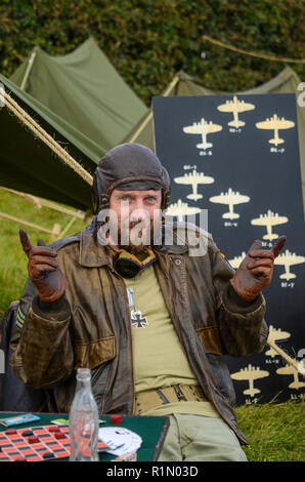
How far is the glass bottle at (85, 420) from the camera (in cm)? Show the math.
Endpoints: (83, 368), (83, 461)
True size: about 23.8 cm
Size in the image = 461 - 368 = 93 px
Focal length: about 730 px
Depth = focal length * true size / size in the image = 730 * 23.8 / 93 = 186.8 cm
